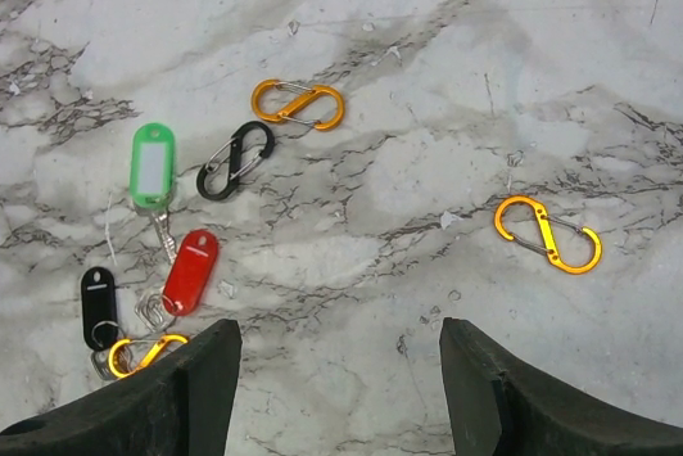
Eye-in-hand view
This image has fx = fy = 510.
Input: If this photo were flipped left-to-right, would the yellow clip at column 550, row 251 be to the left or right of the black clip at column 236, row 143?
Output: left
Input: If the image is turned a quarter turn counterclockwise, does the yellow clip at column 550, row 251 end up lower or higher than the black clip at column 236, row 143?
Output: higher
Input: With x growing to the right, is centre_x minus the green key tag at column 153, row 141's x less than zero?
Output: no
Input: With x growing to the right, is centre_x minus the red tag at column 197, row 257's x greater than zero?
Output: yes
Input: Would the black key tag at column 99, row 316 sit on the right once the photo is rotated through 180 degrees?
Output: yes
